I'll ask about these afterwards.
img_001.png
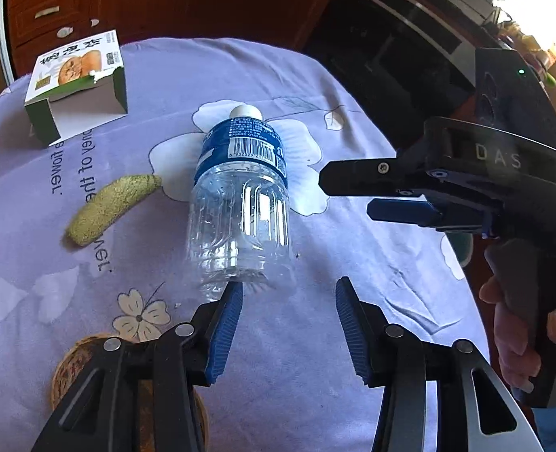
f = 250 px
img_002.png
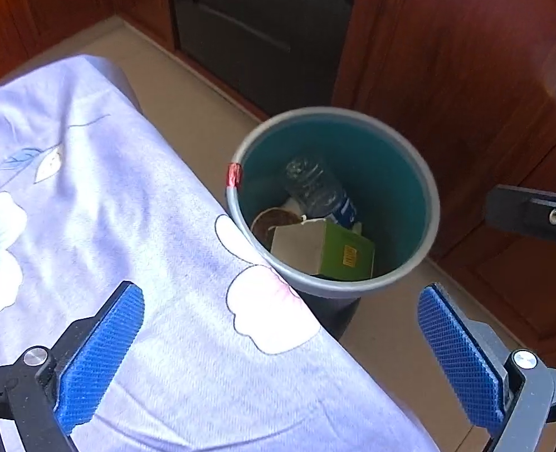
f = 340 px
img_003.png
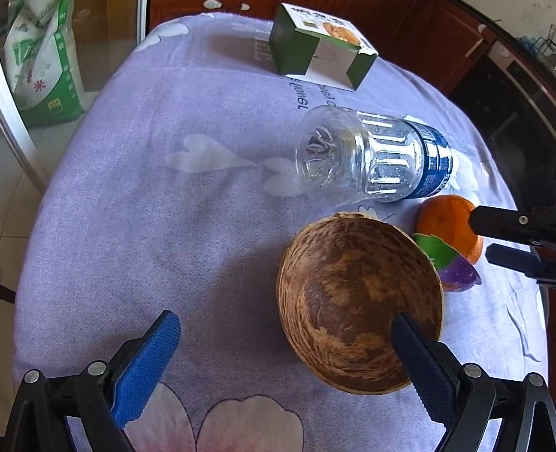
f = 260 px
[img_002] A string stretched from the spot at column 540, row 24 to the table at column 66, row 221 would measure 0.542 metres.
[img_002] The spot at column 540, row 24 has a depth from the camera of 0.263 metres.
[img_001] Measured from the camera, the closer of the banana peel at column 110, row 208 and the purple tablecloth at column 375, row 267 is the banana peel.
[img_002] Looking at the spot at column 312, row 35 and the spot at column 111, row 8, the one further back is the spot at column 111, row 8.
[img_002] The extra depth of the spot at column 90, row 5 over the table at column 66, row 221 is 0.763 metres.
